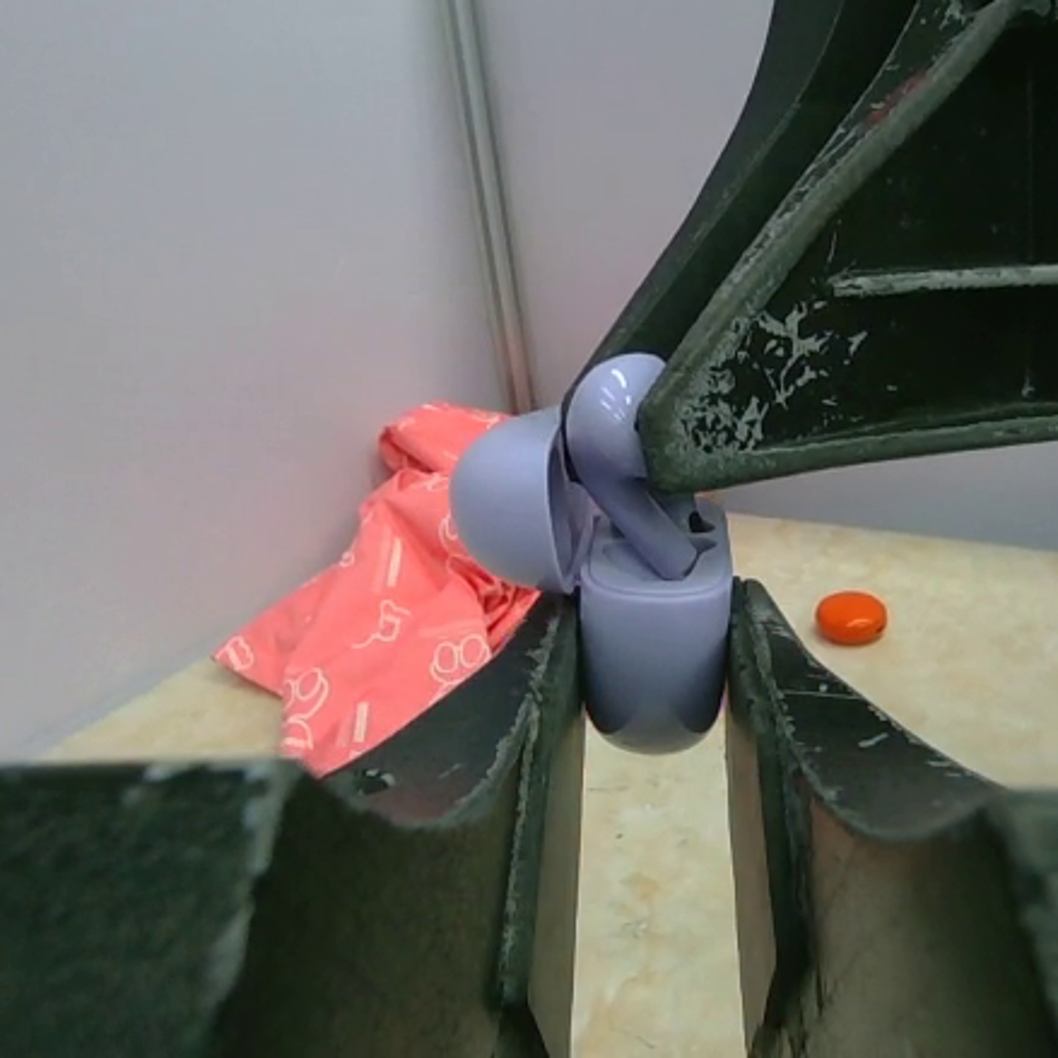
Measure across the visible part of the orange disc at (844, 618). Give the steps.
Real span ≈ 4.7 cm
Edge pixels: (815, 618), (885, 618)
Span in the image = 885 − 815 = 70 px
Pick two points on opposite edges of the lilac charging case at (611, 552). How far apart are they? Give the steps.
Real span ≈ 4.7 cm
Edge pixels: (514, 418), (720, 704)
Span in the image = √((720 − 514)² + (704 − 418)²) = 352 px
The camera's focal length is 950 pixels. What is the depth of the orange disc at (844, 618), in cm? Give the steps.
Distance = focal length × real span / span in the image = 950 × 4.7 / 70 = 63.8 cm
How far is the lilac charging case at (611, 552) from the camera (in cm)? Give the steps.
Distance = focal length × real span / span in the image = 950 × 4.7 / 352 = 12.7 cm
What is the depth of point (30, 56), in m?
0.574
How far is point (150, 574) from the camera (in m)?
0.683
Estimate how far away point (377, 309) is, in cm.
84.0
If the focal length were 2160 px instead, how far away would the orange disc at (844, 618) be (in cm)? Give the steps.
Distance = focal length × real span / span in the image = 2160 × 4.7 / 70 = 145.0 cm
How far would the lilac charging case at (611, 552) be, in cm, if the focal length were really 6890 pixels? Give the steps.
Distance = focal length × real span / span in the image = 6890 × 4.7 / 352 = 92.0 cm
